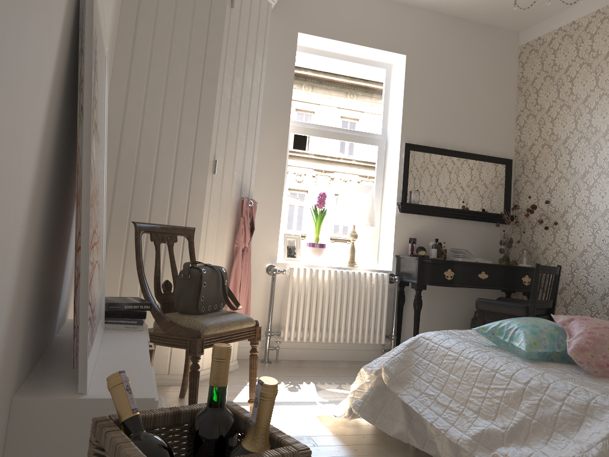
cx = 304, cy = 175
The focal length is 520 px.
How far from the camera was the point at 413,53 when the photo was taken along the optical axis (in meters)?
4.41

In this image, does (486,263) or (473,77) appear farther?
(473,77)

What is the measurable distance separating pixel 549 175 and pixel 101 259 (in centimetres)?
352

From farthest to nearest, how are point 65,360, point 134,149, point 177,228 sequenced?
point 134,149 > point 177,228 > point 65,360

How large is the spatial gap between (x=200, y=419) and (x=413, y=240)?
3471mm

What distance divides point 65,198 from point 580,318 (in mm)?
1919

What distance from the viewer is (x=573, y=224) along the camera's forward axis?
12.9 feet

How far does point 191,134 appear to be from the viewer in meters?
3.13

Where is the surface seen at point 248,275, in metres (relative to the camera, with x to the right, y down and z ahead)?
(-0.37, 0.67, 3.49)

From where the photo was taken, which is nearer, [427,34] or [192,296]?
[192,296]

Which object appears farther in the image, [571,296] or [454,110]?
[454,110]

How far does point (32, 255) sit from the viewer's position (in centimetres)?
127

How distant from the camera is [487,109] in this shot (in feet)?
15.1

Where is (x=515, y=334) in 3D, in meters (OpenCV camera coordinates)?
(0.83, 0.62, 2.06)

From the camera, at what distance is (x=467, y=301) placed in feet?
14.3

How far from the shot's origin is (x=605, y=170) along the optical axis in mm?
3711

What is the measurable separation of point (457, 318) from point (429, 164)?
4.21 feet

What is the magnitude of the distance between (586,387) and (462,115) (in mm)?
3170

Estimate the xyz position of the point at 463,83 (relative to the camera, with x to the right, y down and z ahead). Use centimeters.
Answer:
(138, -80, 454)

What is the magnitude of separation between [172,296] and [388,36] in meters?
2.79

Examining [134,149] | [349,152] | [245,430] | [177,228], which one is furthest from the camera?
[349,152]

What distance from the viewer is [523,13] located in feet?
14.5

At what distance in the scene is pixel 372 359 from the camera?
403 cm
